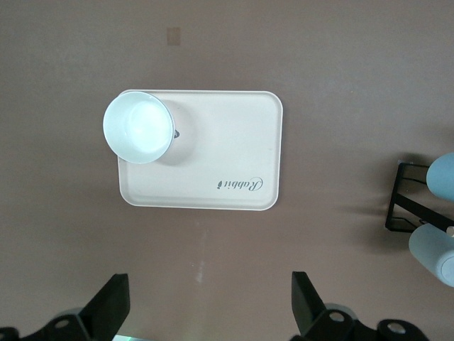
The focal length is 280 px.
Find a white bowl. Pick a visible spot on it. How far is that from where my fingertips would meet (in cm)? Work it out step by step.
Where the fingertips would meet: at (211, 277), depth ≈ 16.4 cm
White bowl: at (138, 127), depth ≈ 50.3 cm
Ahead = object depth − fingertip depth = 50.3 − 16.4 = 33.9 cm
Right of the fingertips ≈ -15.5 cm
Down from the fingertips ≈ -14.7 cm
Straight-line distance = √(ahead² + right² + down²) = √(33.9² + (-15.5)² + (-14.7)²) = 40.1 cm
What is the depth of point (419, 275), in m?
0.548
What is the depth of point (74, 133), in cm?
52.7
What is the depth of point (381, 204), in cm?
52.3
